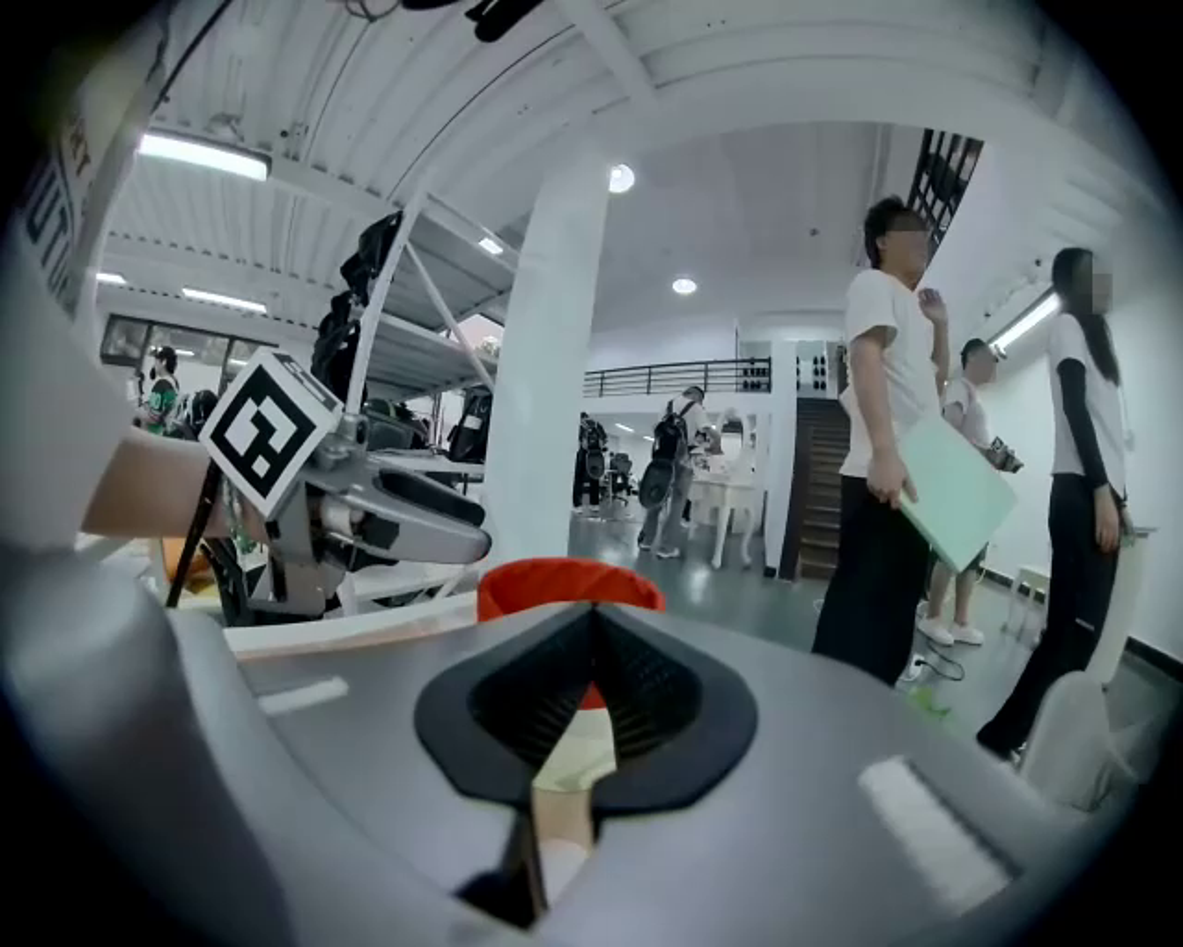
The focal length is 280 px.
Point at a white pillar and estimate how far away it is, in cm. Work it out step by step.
Pixel: (555, 407)
Opposite edges: (502, 350), (586, 360)
Span in the image = √((586 − 502)² + (360 − 350)²) = 85 px
Physical span ≈ 31.0 cm
Distance from the camera = focal length × physical span / span in the image = 280 × 31.0 / 85 = 102.1 cm
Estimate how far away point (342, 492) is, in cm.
12.8
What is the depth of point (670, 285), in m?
5.548
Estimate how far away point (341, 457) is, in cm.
14.0
